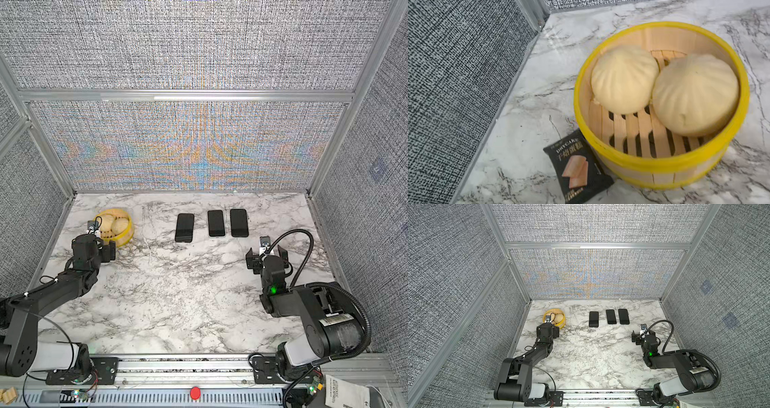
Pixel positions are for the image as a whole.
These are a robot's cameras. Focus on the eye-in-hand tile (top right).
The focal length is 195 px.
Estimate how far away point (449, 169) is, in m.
0.302
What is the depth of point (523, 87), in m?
0.321
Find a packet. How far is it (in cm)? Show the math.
Pixel: (578, 170)
Edges: (558, 141), (590, 198)
Size in pixels = sqrt((590 - 558)^2 + (198 - 141)^2) = 65 px
Actual size: about 6.8 cm
Distance from the camera = focal length * actual size / size in pixels = 195 * 6.8 / 65 = 20.4 cm
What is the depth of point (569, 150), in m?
0.216
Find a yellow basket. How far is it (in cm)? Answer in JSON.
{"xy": [657, 167], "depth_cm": 14.7}
